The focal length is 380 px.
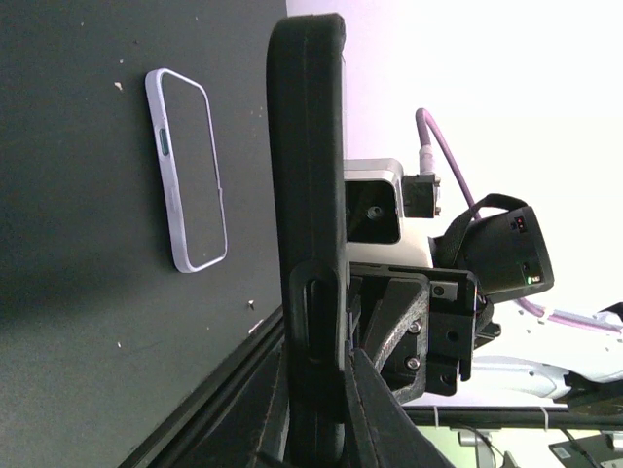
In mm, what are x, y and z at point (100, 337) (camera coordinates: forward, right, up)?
(212, -118, -56)

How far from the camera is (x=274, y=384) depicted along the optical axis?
0.252 ft

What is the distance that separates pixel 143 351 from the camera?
24.5 cm

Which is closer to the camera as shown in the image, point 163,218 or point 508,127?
point 163,218

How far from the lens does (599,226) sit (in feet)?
2.28

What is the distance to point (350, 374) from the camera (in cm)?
8.1

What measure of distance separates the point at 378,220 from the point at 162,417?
19.7cm

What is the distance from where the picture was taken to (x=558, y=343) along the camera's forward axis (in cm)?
37.0

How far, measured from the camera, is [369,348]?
0.560 ft

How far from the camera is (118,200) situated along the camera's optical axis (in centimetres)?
23.4

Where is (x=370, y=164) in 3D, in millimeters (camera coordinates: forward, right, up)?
(200, 30, 38)

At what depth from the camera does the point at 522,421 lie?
0.75 meters

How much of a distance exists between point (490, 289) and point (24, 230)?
0.917ft

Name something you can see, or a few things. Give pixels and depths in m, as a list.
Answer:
- black phone (164,141): 0.271 m

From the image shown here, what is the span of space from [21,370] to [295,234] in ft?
0.55

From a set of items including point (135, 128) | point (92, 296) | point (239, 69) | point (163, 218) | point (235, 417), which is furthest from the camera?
point (239, 69)

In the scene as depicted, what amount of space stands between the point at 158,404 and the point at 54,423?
0.268 ft

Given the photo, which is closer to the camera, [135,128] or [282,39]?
[282,39]
